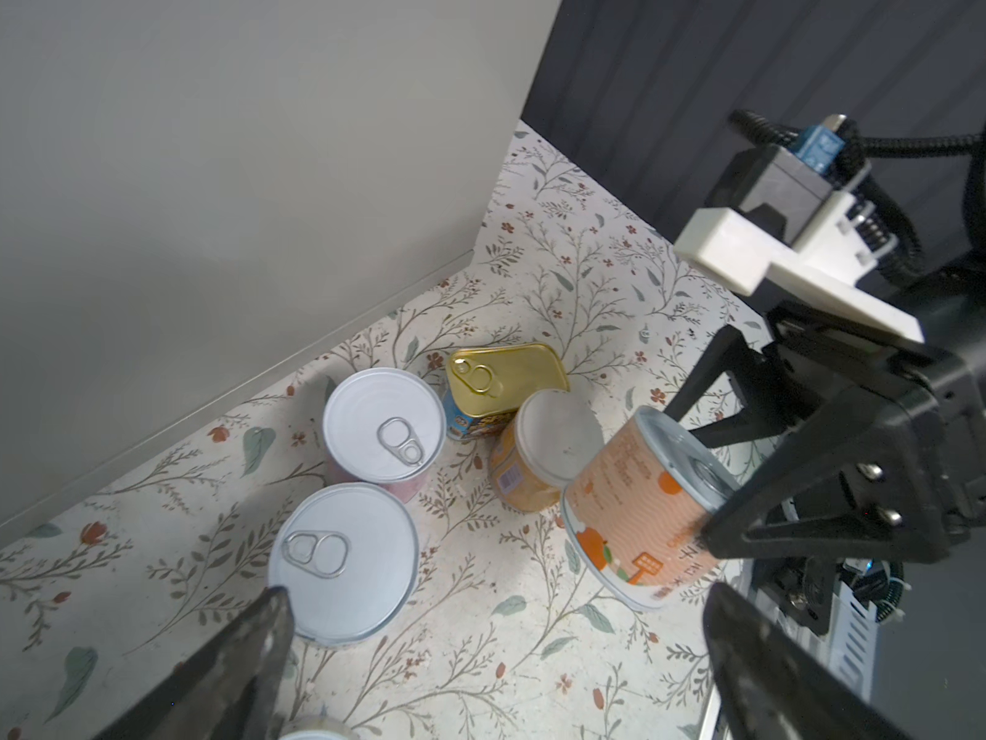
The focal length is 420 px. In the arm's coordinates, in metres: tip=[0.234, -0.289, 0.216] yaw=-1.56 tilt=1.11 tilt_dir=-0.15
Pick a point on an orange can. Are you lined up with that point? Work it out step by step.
Orange can: at (633, 512)
Where the gripper would land if lowered straight down: (390, 659)
Offset right in the image ~ 0.086 m
Offset up in the image ~ 0.047 m
Image right, in the arm's axes = (cos(yaw), sin(yaw)) = (cos(-1.56), sin(-1.56)) = (0.011, -1.000)
Image up, in the arm's axes = (-sin(yaw), cos(yaw)) = (1.000, 0.011)
Move = offset right * image right + offset up * image up = 0.086 * (0.011, -1.000) + 0.047 * (1.000, 0.011) = (0.048, -0.085) m
New position = tip + move = (0.234, -0.289) + (0.048, -0.085) = (0.282, -0.374) m
Distance to move = sqrt(0.048**2 + (-0.085)**2) = 0.098 m
Lined up (within 0.02 m)? 0.098 >= 0.02, so no
